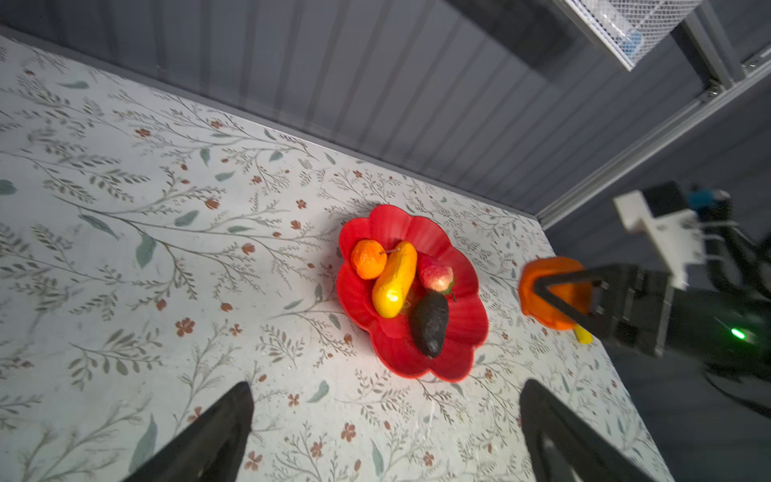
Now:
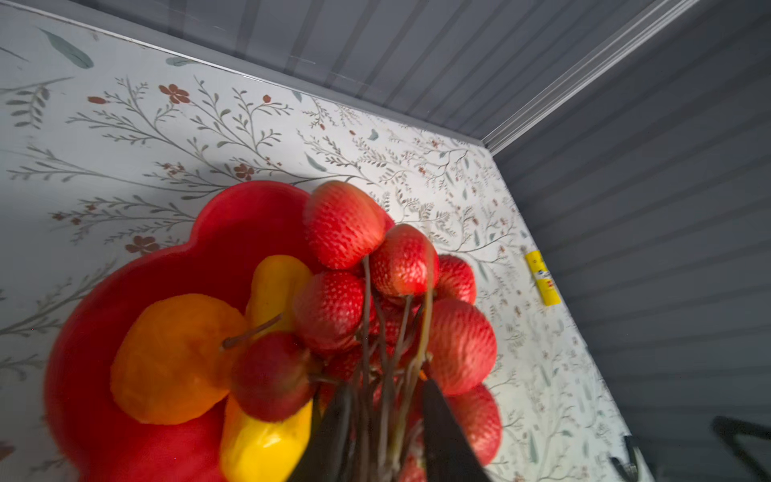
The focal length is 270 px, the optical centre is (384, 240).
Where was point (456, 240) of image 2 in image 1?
[494, 269]
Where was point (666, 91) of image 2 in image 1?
[685, 182]
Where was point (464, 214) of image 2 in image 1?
[505, 256]
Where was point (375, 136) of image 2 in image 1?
[444, 200]
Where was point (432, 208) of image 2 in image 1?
[478, 246]
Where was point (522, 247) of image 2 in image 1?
hidden
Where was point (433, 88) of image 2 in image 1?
[487, 176]
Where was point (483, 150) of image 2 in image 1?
[533, 221]
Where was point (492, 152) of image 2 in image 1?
[544, 224]
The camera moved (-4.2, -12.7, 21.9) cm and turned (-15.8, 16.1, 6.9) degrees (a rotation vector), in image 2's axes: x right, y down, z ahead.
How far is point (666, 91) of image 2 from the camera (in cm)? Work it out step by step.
In image 1: (685, 182)
Lens distortion: small, but non-square pixels can throw off triangulation
Estimated depth ≈ 48.2 cm
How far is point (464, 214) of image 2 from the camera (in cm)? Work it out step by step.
In image 1: (505, 256)
Lens distortion: small
Corrected for the turn = (505, 256) rotated by (15.8, -16.1, -6.9) degrees = (420, 172)
Parallax in x = 420 - 464 = -44 px
Pixels from centre = 420 - 384 = 36 px
Depth = (focal length × move right - pixels from centre × move ahead) / parallax = (270 × (-4.2) - 36 × 21.9) / (-44) = (-1134 - 788.4) / (-44) = -1922.4 / (-44) = 43.7 cm
